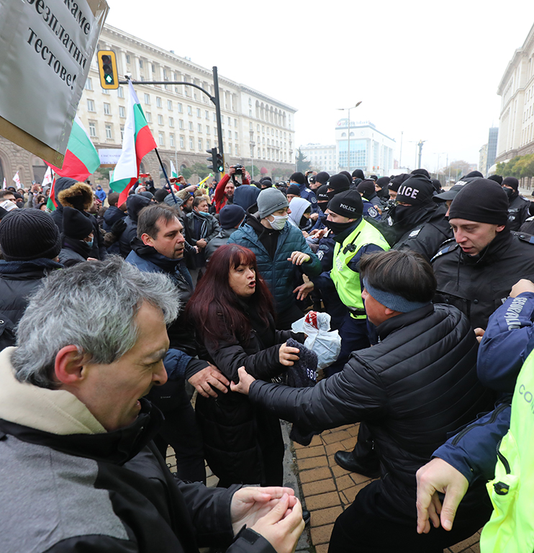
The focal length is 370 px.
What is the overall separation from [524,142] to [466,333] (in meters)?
72.2

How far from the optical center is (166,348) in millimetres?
1231

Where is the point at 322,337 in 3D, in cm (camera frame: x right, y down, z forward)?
(31, 35, 209)

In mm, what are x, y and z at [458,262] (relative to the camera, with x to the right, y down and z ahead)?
(1345, -98, 2584)

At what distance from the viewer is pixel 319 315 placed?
2203 millimetres

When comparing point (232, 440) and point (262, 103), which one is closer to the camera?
point (232, 440)

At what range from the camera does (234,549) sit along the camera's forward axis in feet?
3.70

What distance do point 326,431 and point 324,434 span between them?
0.15 feet

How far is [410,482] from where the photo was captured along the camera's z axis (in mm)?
1679

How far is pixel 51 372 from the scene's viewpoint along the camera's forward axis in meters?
1.03

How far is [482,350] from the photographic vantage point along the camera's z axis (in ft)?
4.91

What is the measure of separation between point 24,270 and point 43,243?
0.20 m

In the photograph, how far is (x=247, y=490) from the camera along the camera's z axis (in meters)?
1.40

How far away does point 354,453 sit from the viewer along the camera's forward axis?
3064 mm

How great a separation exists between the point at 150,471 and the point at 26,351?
0.55 metres

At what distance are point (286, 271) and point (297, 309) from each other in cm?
47

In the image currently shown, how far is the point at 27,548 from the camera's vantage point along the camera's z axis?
2.42 ft

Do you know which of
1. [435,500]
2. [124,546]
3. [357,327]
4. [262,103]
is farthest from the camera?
[262,103]

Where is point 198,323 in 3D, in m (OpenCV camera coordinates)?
(-0.44, 0.30, 2.38)

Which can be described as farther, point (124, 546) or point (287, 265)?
point (287, 265)

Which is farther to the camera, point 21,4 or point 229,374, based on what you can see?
point 229,374

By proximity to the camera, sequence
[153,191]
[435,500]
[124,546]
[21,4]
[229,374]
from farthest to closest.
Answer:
[153,191], [229,374], [435,500], [21,4], [124,546]

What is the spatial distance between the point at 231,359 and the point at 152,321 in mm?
1078
